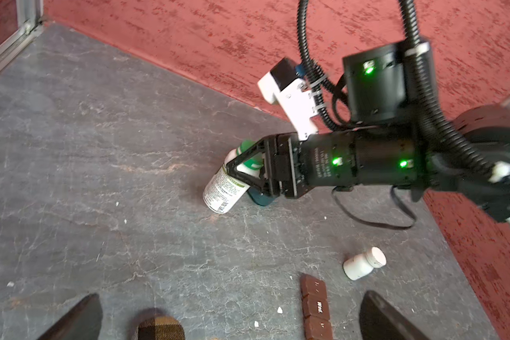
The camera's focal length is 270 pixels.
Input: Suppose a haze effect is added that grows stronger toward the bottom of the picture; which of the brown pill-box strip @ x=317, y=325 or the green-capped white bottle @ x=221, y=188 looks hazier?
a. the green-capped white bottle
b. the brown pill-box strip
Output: b
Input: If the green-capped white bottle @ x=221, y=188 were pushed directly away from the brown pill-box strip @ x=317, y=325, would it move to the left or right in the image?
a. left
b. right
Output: a
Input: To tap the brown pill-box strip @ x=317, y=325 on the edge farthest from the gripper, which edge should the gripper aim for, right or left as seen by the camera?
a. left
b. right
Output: b
